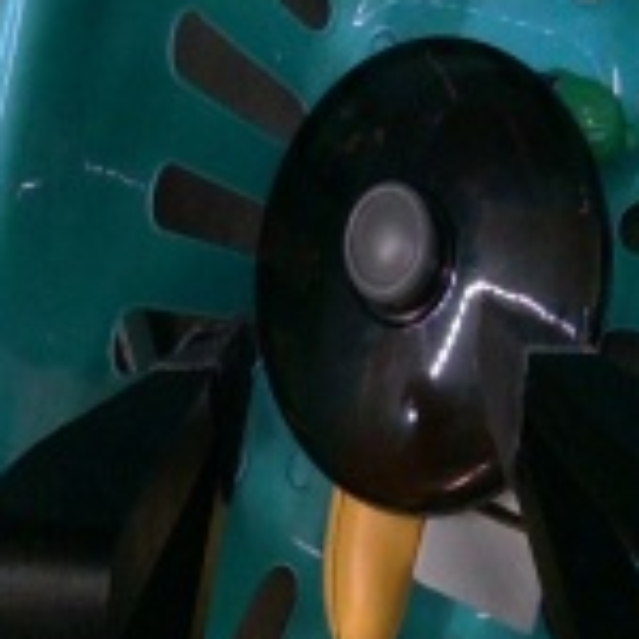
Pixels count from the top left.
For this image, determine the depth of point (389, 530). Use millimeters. 206 mm
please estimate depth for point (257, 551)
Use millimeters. 236 mm
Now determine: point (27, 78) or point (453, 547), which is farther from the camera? Point (453, 547)
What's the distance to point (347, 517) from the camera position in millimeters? 210 mm
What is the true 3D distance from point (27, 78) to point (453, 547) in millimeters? 170 mm
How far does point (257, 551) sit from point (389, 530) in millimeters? 54 mm
